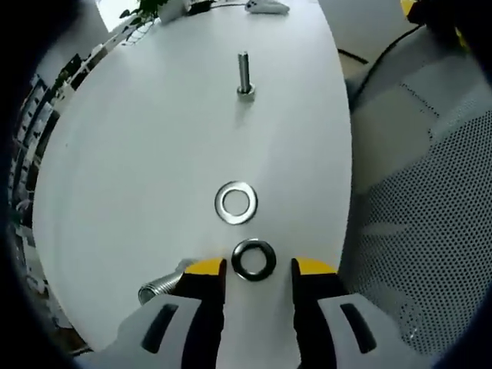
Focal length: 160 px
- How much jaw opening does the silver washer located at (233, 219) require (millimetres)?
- Around 38 mm.
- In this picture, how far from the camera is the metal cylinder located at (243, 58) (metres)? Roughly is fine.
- Around 0.11 m.
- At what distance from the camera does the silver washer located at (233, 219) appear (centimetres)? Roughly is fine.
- Around 14 cm.
